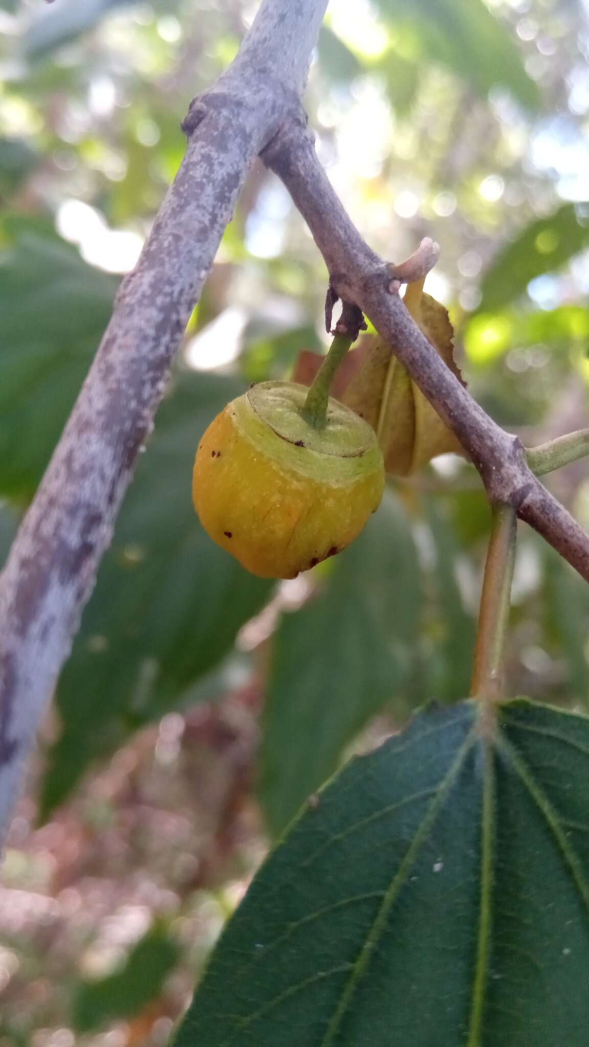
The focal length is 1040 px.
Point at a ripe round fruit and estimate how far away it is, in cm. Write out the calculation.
Location: (284, 481)
Edge pixels: (194, 497), (381, 462)
Size in pixels = sqrt((381 - 194)^2 + (497 - 462)^2) = 190 px
Physical size: about 1.2 cm
Depth = focal length * physical size / size in pixels = 1040 * 1.2 / 190 = 6.6 cm
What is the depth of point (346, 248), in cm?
6.4
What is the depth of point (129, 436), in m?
0.06
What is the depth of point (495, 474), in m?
0.06
